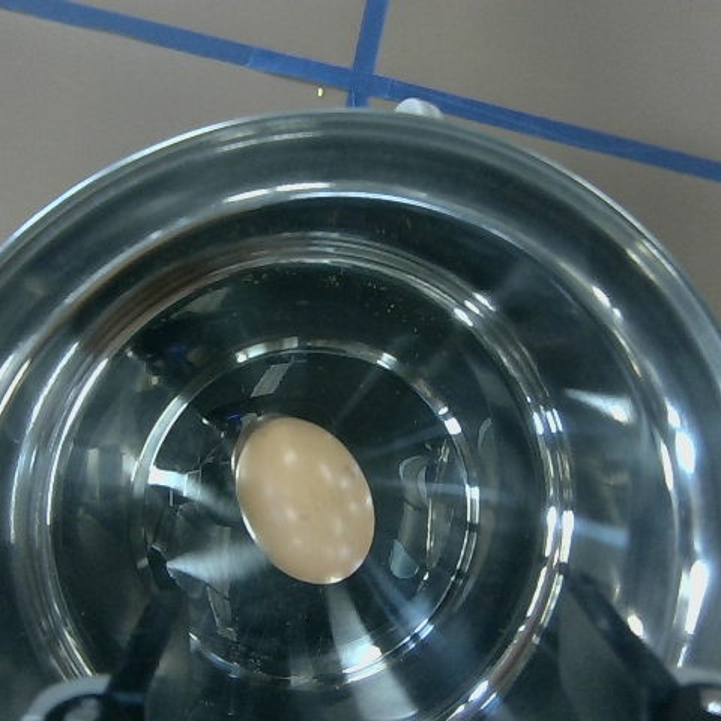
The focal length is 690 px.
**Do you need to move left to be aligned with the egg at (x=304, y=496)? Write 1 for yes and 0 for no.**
1

